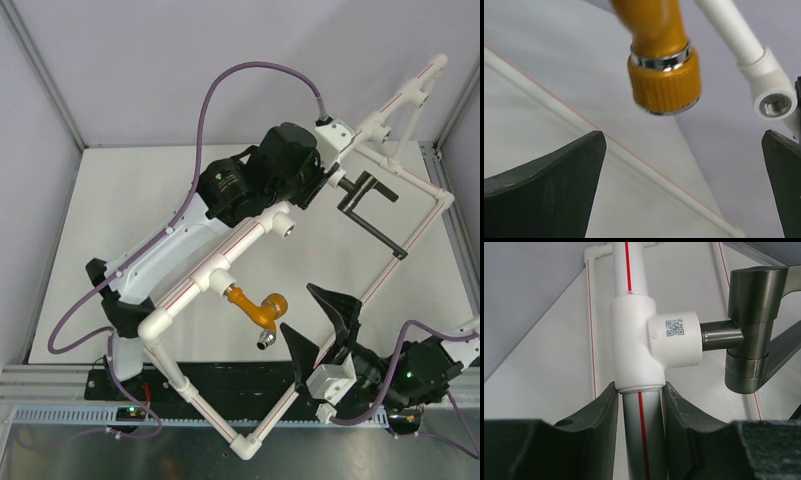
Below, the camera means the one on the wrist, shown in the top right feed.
Tell me the gap between the fingertips and the empty threaded socket @ x=775, y=104.
(1) 25.6 cm
(2) 13.9 cm
-> (2) 13.9 cm
